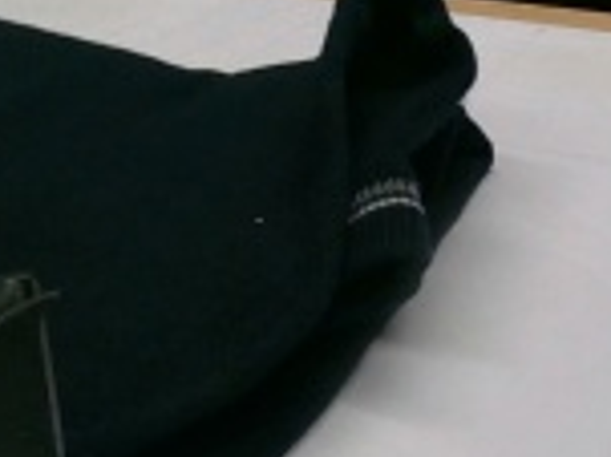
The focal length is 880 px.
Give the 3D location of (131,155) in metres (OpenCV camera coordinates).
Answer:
(-0.059, -0.025, 0.314)

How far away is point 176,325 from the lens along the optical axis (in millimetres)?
231

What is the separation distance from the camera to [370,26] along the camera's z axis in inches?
10.84

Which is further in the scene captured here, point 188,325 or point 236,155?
point 236,155

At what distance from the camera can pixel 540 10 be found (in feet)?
1.720

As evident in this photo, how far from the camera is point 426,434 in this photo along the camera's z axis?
200 mm

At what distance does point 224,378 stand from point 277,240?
63 mm

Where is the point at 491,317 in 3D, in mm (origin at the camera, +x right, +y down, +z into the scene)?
(51, 25, 238)

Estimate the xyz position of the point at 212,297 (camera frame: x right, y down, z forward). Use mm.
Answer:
(-24, 19, 239)

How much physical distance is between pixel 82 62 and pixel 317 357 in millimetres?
198

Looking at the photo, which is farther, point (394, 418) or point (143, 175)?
point (143, 175)

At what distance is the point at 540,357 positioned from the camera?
22.1cm

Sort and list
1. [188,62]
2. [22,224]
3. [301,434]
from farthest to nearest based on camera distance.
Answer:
[188,62]
[22,224]
[301,434]

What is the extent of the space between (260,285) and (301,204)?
0.113 ft

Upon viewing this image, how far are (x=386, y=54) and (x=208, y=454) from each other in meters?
0.145

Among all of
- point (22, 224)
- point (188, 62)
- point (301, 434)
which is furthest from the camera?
point (188, 62)

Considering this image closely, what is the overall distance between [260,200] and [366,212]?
0.187 feet

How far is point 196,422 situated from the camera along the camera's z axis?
0.196 meters

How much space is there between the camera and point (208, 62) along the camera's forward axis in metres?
0.435

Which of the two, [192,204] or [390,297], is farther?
[192,204]

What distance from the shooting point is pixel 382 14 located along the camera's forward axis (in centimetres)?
27.9

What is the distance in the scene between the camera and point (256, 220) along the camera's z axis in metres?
0.267

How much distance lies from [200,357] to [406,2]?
0.435ft
